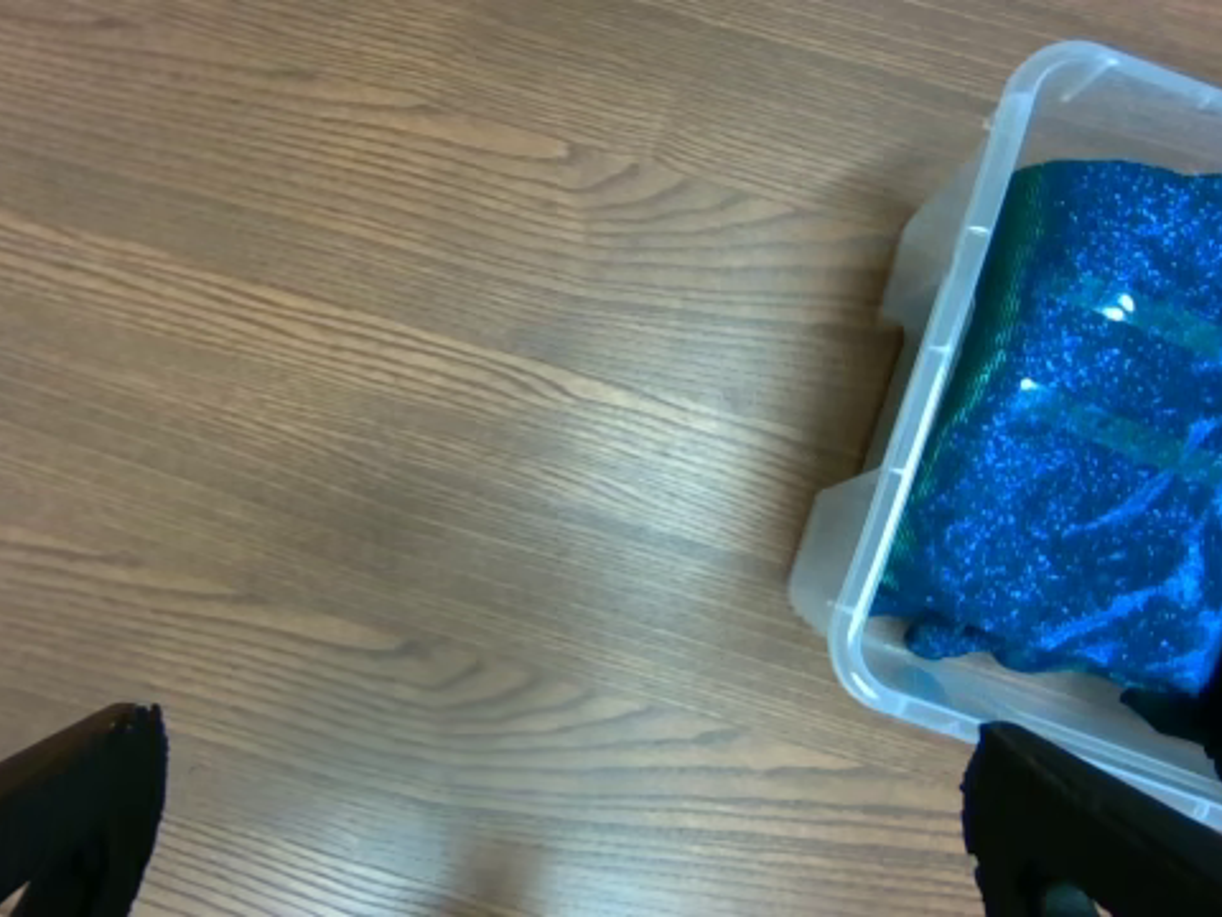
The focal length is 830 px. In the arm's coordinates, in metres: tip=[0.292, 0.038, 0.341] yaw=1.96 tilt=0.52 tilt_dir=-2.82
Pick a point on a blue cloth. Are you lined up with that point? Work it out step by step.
Blue cloth: at (1164, 347)
Spot straight below the gripper: (535, 566)
Gap right in the picture ≈ 0.247 m
Gap up in the picture ≈ 0.096 m
Picture right, in the arm's axes = (cos(yaw), sin(yaw)) = (cos(1.96), sin(1.96)) = (-0.379, 0.925)
Picture up, in the arm's axes = (-sin(yaw), cos(yaw)) = (-0.925, -0.379)
Move = gap right × picture right + gap up × picture up = 0.247 × (-0.379, 0.925) + 0.096 × (-0.925, -0.379) = (-0.182, 0.192) m
Goal = tip + move = (0.292, 0.038) + (-0.182, 0.192) = (0.110, 0.230) m
Distance to move = √((-0.182)² + 0.192²) = 0.265 m
Lined up (within 0.02 m)? 0.265 ≥ 0.02, so no
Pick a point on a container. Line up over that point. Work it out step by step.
Container: at (1093, 105)
Spot straight below the gripper: (535, 566)
Gap right in the picture ≈ 0.226 m
Gap up in the picture ≈ 0.197 m
Picture right, in the arm's axes = (cos(yaw), sin(yaw)) = (cos(1.96), sin(1.96)) = (-0.379, 0.925)
Picture up, in the arm's axes = (-sin(yaw), cos(yaw)) = (-0.925, -0.379)
Move = gap right × picture right + gap up × picture up = 0.226 × (-0.379, 0.925) + 0.197 × (-0.925, -0.379) = (-0.268, 0.134) m
Goal = tip + move = (0.292, 0.038) + (-0.268, 0.134) = (0.024, 0.172) m
Distance to move = √((-0.268)² + 0.134²) = 0.300 m
Lined up before the move (within 0.02 m)? 0.300 ≥ 0.02, so no
